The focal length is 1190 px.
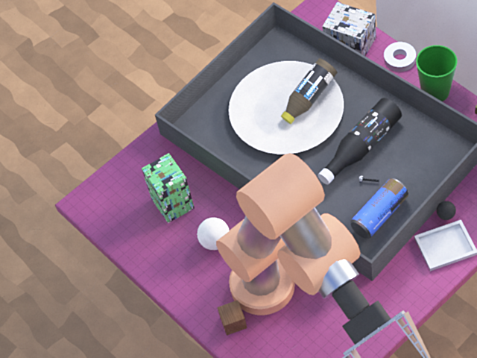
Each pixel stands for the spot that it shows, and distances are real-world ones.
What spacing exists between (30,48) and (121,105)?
40.8cm

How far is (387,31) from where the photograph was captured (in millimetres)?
3162

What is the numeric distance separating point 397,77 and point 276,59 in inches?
12.08

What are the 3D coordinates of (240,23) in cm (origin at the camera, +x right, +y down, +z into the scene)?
(0.6, -50.6, 386.3)

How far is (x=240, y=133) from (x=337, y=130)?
214mm

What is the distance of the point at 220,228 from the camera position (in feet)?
7.988

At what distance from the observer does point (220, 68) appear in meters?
2.696

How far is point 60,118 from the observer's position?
373.4 cm

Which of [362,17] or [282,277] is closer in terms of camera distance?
[282,277]

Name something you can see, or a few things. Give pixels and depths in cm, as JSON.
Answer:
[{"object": "bottle", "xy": [362, 138], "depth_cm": 251.8}, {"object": "can", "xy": [379, 208], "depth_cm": 242.6}]

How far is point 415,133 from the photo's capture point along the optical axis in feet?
8.457

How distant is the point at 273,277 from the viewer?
2.331m

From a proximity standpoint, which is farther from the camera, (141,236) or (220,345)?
(141,236)

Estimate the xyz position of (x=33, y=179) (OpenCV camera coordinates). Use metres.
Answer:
(-0.623, 0.001, 3.618)

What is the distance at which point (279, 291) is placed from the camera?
7.774ft

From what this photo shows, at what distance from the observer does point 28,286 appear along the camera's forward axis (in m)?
3.415

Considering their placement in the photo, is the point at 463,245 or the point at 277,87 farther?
the point at 277,87

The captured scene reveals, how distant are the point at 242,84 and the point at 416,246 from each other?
1.830ft
